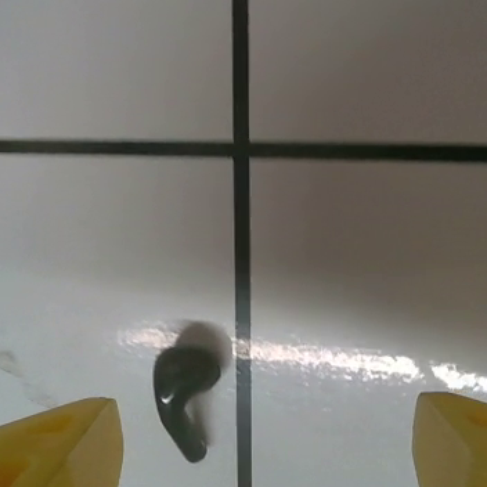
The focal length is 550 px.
The separation between the fingertips and the black earbud seen at 187,394 measures 2 inches.
